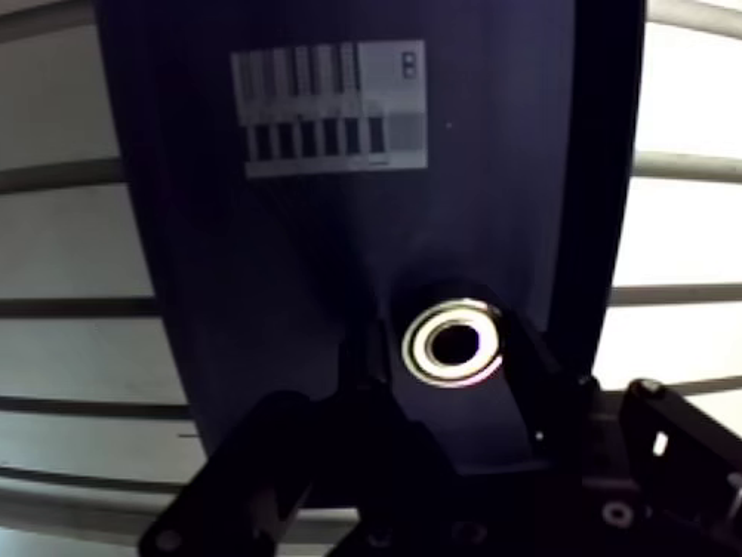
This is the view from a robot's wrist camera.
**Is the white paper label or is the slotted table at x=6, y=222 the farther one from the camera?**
The slotted table

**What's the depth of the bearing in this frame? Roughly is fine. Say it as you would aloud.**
Eighteen centimetres

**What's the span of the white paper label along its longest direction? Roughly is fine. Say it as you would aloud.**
Five centimetres

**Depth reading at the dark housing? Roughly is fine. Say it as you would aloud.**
Seventeen centimetres

